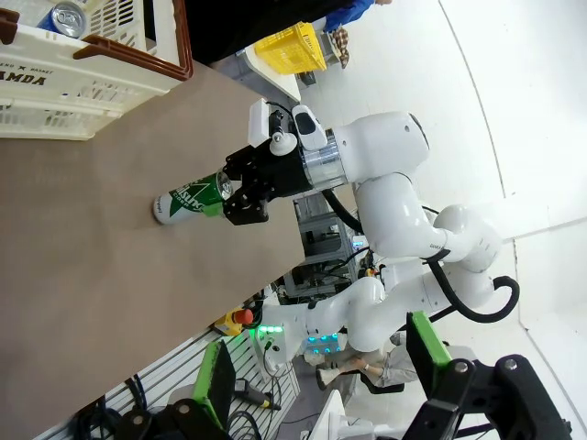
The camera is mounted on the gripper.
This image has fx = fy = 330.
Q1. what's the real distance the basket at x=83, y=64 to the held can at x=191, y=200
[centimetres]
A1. 29.1

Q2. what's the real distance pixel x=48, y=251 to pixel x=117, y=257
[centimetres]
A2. 11.7

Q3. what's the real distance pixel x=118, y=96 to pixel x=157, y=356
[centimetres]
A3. 37.5

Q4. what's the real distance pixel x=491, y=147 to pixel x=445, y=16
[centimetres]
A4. 192.4

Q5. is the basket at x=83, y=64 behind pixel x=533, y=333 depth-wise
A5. no

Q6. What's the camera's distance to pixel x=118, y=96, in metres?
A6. 0.323

